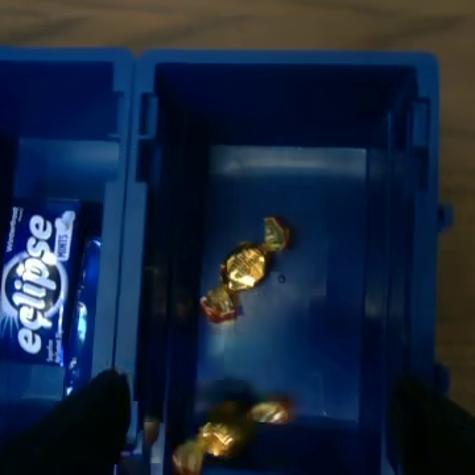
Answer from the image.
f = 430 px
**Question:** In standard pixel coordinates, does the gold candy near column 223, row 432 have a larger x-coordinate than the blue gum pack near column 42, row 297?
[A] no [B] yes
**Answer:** [B] yes

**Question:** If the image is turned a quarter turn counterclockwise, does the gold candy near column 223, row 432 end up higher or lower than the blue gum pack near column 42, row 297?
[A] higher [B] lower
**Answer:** [A] higher

